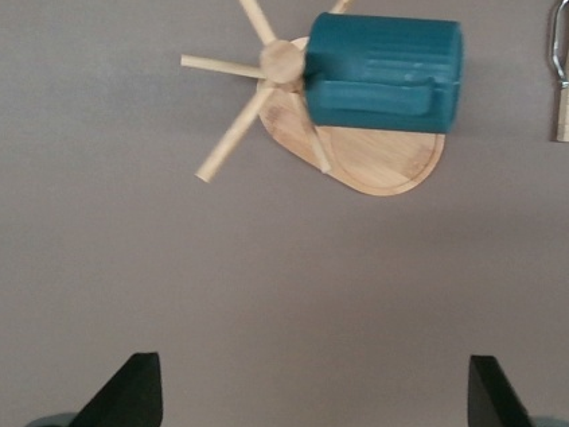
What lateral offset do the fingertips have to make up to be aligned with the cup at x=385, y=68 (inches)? 1.4 right
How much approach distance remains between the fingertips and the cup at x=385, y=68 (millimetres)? 186
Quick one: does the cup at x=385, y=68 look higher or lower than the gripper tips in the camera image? higher
